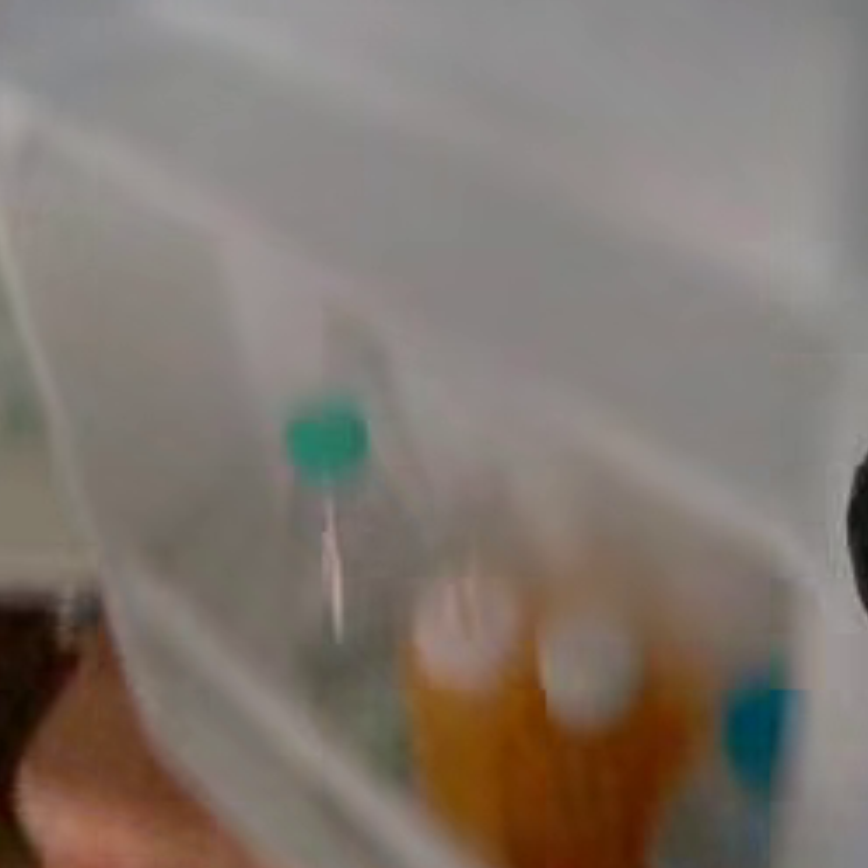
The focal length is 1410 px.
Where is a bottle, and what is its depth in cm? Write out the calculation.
Position in the image: (467, 673)
Opposite edges: (469, 568), (469, 845)
Size in pixels = 845 - 568 = 277 px
True size: about 10.1 cm
Depth = focal length * true size / size in pixels = 1410 * 10.1 / 277 = 51.4 cm
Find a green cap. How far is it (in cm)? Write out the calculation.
Position in the image: (327, 428)
Opposite edges: (327, 397), (327, 488)
Size in pixels = 488 - 397 = 91 px
True size: about 3.4 cm
Depth = focal length * true size / size in pixels = 1410 * 3.4 / 91 = 52.7 cm
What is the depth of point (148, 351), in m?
0.560
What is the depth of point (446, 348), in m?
0.353
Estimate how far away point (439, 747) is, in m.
0.514
